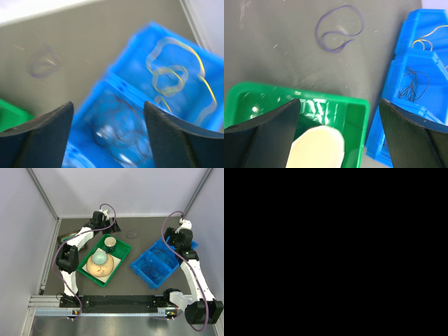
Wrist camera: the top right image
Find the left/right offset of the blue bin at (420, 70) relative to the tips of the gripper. 0.262 metres to the right
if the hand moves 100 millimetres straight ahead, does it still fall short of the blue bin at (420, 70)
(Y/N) Y
